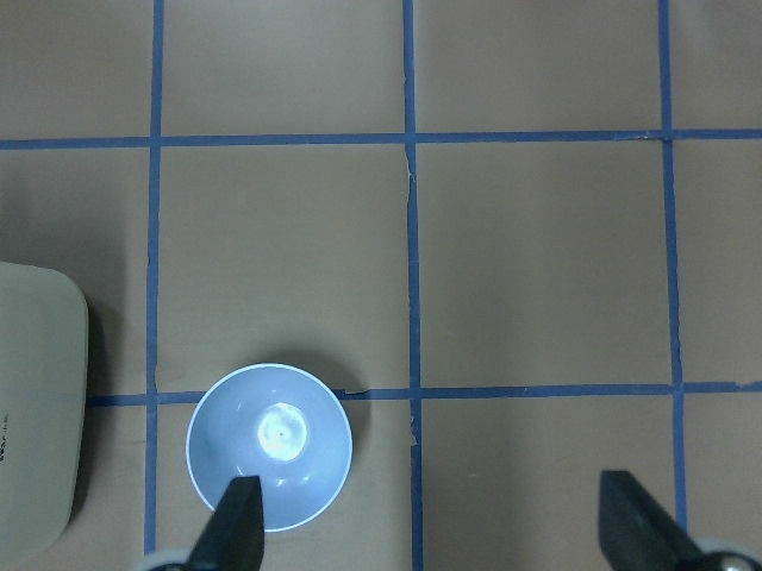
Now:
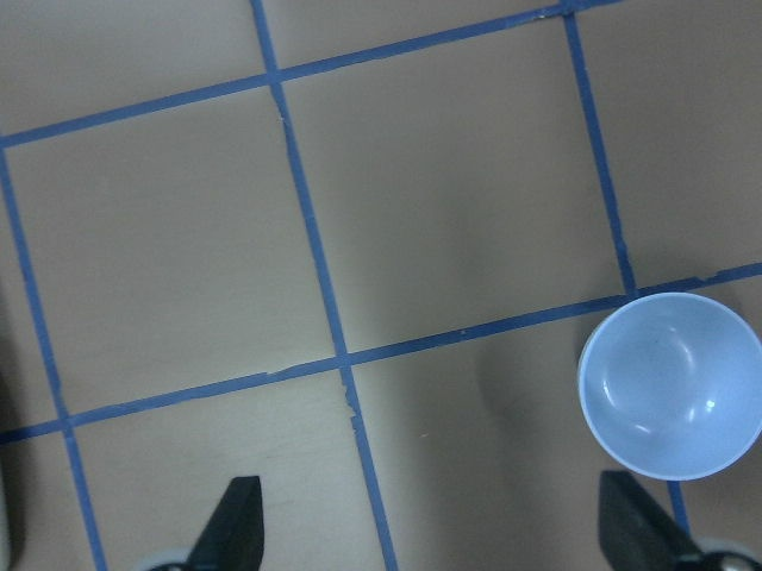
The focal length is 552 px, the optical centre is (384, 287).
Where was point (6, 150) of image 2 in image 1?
[162, 148]
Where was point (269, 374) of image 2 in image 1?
[347, 392]
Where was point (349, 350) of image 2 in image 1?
[422, 385]
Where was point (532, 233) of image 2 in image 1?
[601, 317]
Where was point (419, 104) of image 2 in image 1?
[526, 186]
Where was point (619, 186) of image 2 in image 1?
[682, 292]
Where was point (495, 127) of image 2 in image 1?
[586, 220]
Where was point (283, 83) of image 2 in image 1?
[417, 145]
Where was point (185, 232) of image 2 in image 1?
[300, 251]
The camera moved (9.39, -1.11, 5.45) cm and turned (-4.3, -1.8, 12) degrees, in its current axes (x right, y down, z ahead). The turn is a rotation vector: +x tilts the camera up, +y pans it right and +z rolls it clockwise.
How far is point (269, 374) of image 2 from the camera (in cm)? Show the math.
Match in image 1: (347, 392)
Lens distortion: small
Without the rotation = (347, 392) rotated by (4.3, 1.8, -12) degrees = (383, 353)
Disparity in x = 383 - 269 = 114 px
Pixels from centre = 383 - 384 = -1 px
Depth = (focal length · move right - pixels from centre · move ahead) / disparity = (552 · 9.39 - (-1) · 5.45) / 114 = (5183.28 - (-5.45)) / 114 = 5188.73 / 114 = 45.5 cm
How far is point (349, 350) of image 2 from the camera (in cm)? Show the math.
Match in image 1: (422, 385)
Lens distortion: small
Without the rotation = (422, 385) rotated by (4.3, 1.8, -12) degrees = (454, 332)
Disparity in x = 454 - 349 = 105 px
Pixels from centre = 454 - 384 = 70 px
Depth = (focal length · move right - pixels from centre · move ahead) / disparity = (552 · 9.39 - 70 · 5.45) / 105 = (5183.28 - 381.5) / 105 = 4801.78 / 105 = 45.7 cm
